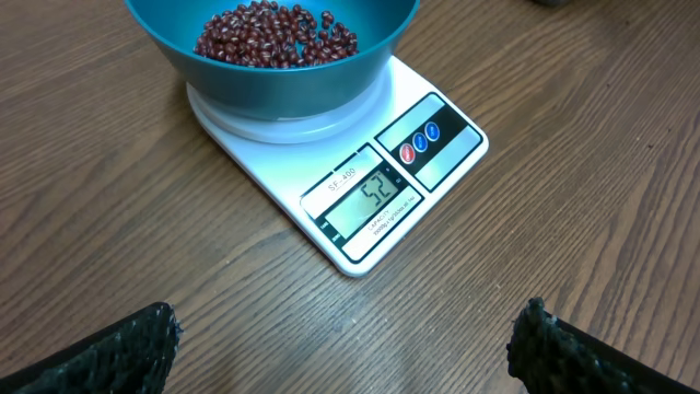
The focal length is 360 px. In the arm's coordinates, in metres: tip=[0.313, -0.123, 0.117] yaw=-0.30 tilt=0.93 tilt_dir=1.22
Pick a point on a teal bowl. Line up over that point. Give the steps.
Teal bowl: at (266, 93)
Going straight down, the gripper lands at: (334, 354)
Error right in the picture ≈ -0.040 m
Error up in the picture ≈ 0.117 m
Picture right, in the arm's axes = (cos(yaw), sin(yaw)) = (cos(-0.30), sin(-0.30)) = (0.955, -0.296)
Picture up, in the arm's axes = (-sin(yaw), cos(yaw)) = (0.296, 0.955)
Move = error right * picture right + error up * picture up = -0.040 * (0.955, -0.296) + 0.117 * (0.296, 0.955) = (-0.004, 0.124) m
Goal = tip + move = (0.313, -0.123) + (-0.004, 0.124) = (0.309, 0.001) m
Distance to move = sqrt((-0.004)^2 + 0.124^2) = 0.124 m
Lined up before the move (within 0.02 m)? 0.124 >= 0.02, so no
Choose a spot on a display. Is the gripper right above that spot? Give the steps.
Display: at (373, 193)
Going straight down, the gripper lands at: (334, 354)
Error right in the picture ≈ 0.022 m
Error up in the picture ≈ 0.097 m
Picture right, in the arm's axes = (cos(yaw), sin(yaw)) = (cos(-0.30), sin(-0.30)) = (0.955, -0.296)
Picture up, in the arm's axes = (-sin(yaw), cos(yaw)) = (0.296, 0.955)
Move = error right * picture right + error up * picture up = 0.022 * (0.955, -0.296) + 0.097 * (0.296, 0.955) = (0.050, 0.086) m
Goal = tip + move = (0.313, -0.123) + (0.050, 0.086) = (0.363, -0.037) m
Distance to move = sqrt(0.050^2 + 0.086^2) = 0.099 m
Lined up (within 0.02 m)? 0.099 >= 0.02, so no
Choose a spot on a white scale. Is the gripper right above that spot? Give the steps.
White scale: at (358, 165)
Going straight down, the gripper lands at: (334, 354)
Error right in the picture ≈ 0.012 m
Error up in the picture ≈ 0.116 m
Picture right, in the arm's axes = (cos(yaw), sin(yaw)) = (cos(-0.30), sin(-0.30)) = (0.955, -0.296)
Picture up, in the arm's axes = (-sin(yaw), cos(yaw)) = (0.296, 0.955)
Move = error right * picture right + error up * picture up = 0.012 * (0.955, -0.296) + 0.116 * (0.296, 0.955) = (0.046, 0.107) m
Goal = tip + move = (0.313, -0.123) + (0.046, 0.107) = (0.359, -0.016) m
Distance to move = sqrt(0.046^2 + 0.107^2) = 0.116 m
Lined up (within 0.02 m)? 0.116 >= 0.02, so no
